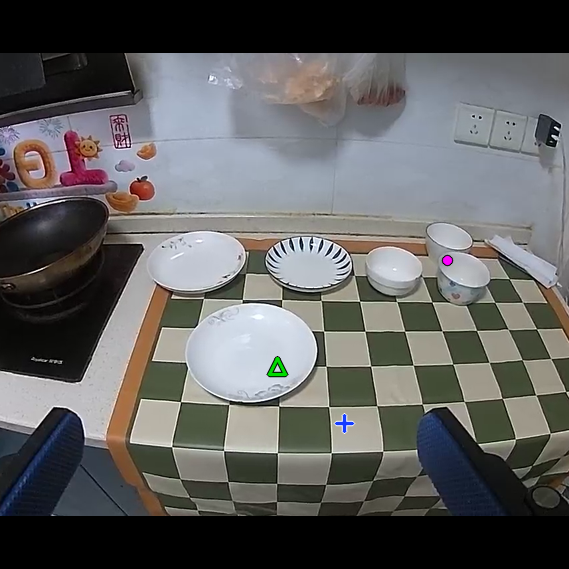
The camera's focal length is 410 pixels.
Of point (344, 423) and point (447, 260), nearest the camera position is point (344, 423).
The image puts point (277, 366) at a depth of 65.8 cm.
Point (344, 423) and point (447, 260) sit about 42.0 cm from each other.
